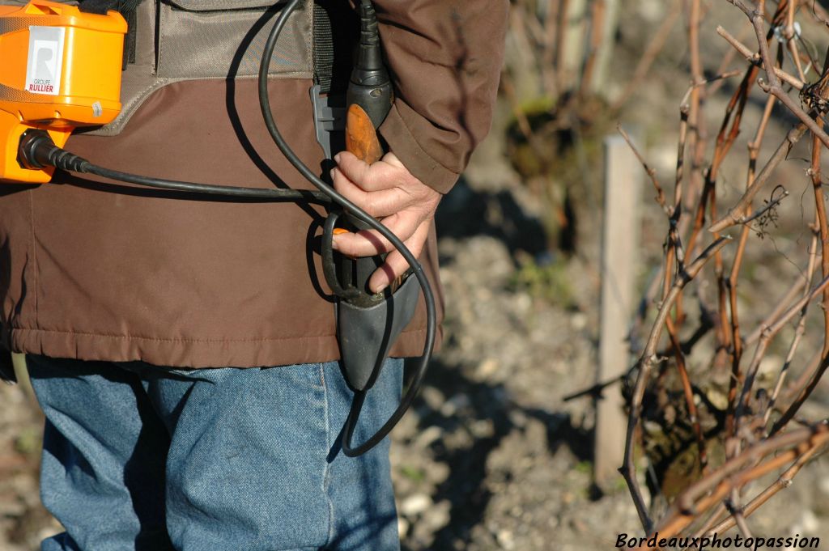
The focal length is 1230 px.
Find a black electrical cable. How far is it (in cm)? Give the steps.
Pixel: (72, 163)
Endpoints: (20, 150), (329, 202)
Size in the image = sqrt((329 - 20)**2 + (202 - 150)**2) = 313 px
Real size ~ 33.8 cm
Distance = focal length * real size / size in the image = 1230 * 33.8 / 313 = 132.8 cm
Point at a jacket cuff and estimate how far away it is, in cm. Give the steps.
Pixel: (415, 154)
Endpoints: (384, 120), (448, 191)
Size in the image = sqrt((448 - 384)**2 + (191 - 120)**2) = 96 px
Real size ~ 10.3 cm
Distance = focal length * real size / size in the image = 1230 * 10.3 / 96 = 132.0 cm
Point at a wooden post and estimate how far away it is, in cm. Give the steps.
Pixel: (616, 302)
Endpoints: (601, 485), (623, 140)
Size in the image = sqrt((623 - 601)**2 + (485 - 140)**2) = 346 px
Real size ~ 60.1 cm
Distance = focal length * real size / size in the image = 1230 * 60.1 / 346 = 213.7 cm
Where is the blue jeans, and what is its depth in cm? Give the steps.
Pixel: (213, 458)
Endpoints: (44, 445), (388, 472)
Size in the image = sqrt((388 - 44)**2 + (472 - 445)**2) = 345 px
Real size ~ 40.5 cm
Distance = focal length * real size / size in the image = 1230 * 40.5 / 345 = 144.4 cm
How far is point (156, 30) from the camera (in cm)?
134.6
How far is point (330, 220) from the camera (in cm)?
135.6
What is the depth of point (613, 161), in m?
2.087
